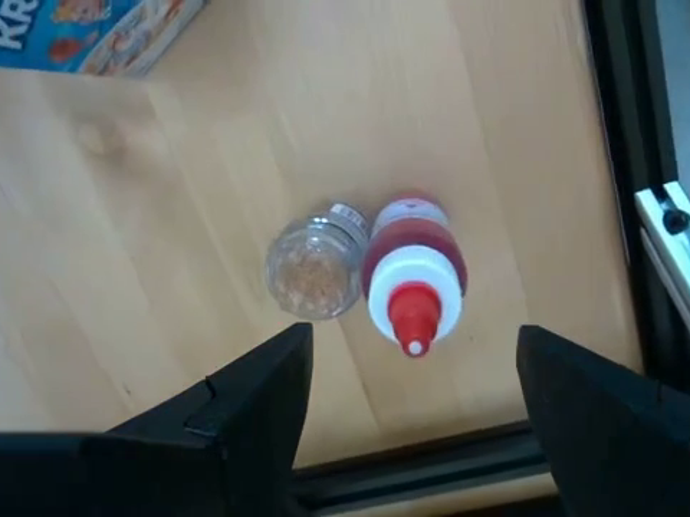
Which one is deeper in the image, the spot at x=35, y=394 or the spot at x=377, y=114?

the spot at x=35, y=394

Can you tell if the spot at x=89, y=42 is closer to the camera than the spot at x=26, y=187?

yes

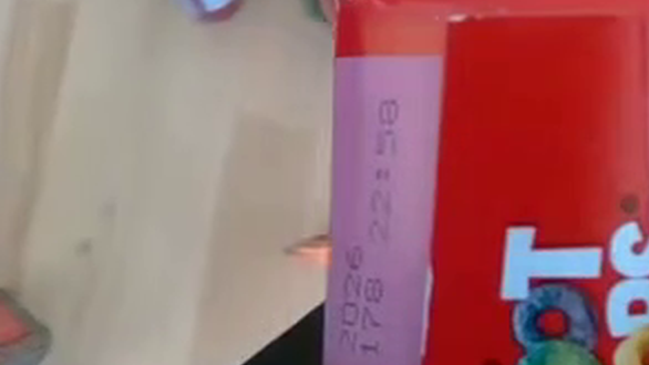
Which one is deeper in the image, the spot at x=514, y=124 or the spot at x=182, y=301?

the spot at x=182, y=301

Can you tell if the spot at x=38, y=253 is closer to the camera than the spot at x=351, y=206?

no

